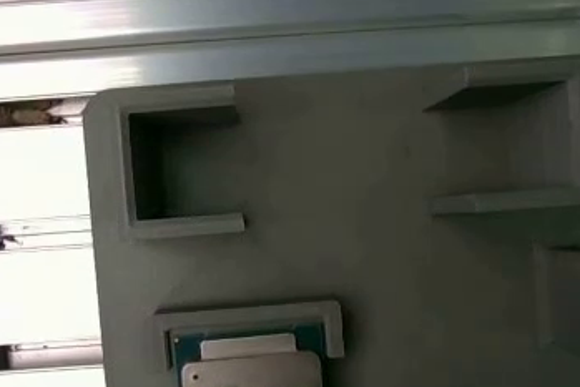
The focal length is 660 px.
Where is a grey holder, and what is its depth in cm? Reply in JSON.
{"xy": [519, 135], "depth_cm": 20.3}
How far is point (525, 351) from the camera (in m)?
0.213
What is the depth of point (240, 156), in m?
0.211
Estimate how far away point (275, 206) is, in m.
0.211
